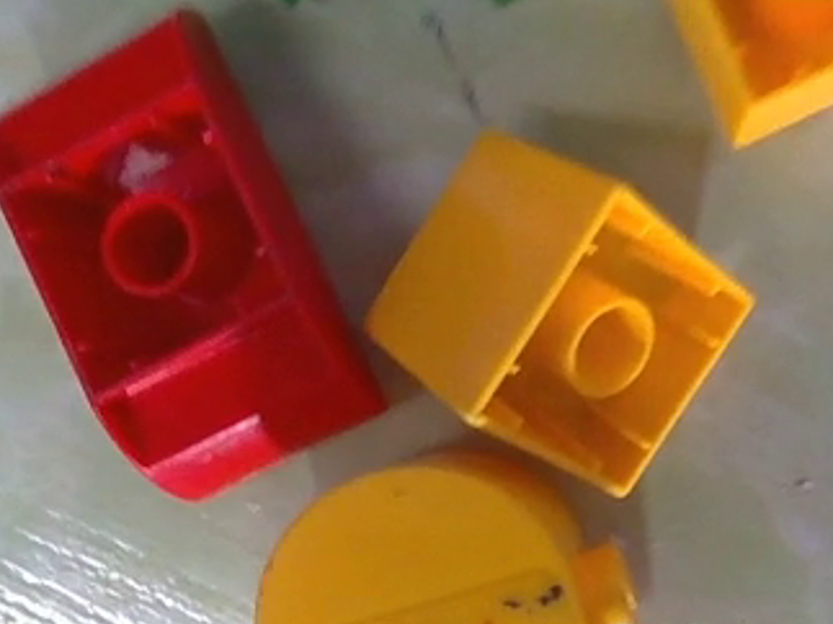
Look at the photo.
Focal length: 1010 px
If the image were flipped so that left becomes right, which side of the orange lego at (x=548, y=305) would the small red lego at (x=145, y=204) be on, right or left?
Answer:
Right
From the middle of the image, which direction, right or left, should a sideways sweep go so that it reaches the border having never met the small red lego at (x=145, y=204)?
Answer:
Right
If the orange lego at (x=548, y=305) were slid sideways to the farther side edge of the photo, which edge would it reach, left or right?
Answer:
Left
